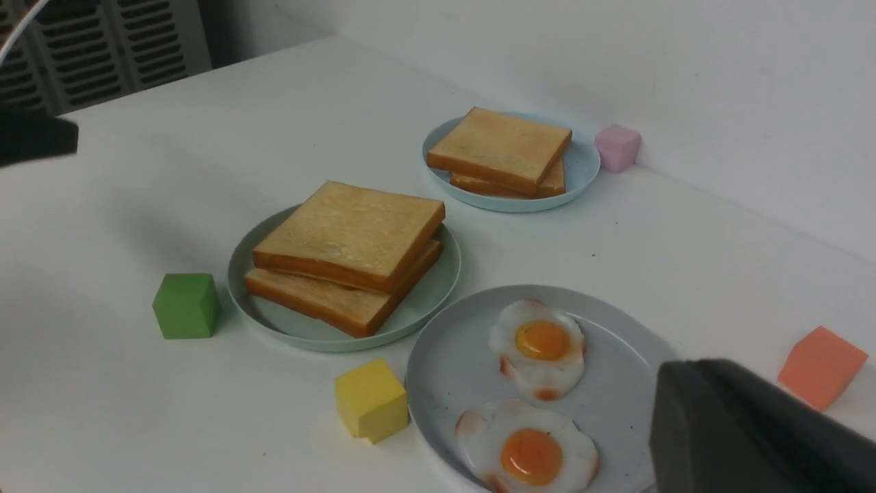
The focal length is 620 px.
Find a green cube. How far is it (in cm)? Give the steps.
Pixel: (186, 304)
Edges: (152, 306), (221, 306)
Apparent span = 221 - 152 = 69 px
Actual span ~ 4.9 cm
Depth = focal length * actual span / apparent span = 620 * 4.9 / 69 = 44.0 cm
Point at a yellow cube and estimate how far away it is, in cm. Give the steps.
Pixel: (371, 399)
Edges: (355, 369), (388, 436)
Apparent span = sqrt((388 - 355)**2 + (436 - 369)**2) = 75 px
Actual span ~ 4.7 cm
Depth = focal length * actual span / apparent span = 620 * 4.7 / 75 = 38.9 cm
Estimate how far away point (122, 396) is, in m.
0.42
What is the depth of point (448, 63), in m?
0.81
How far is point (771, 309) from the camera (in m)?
0.50
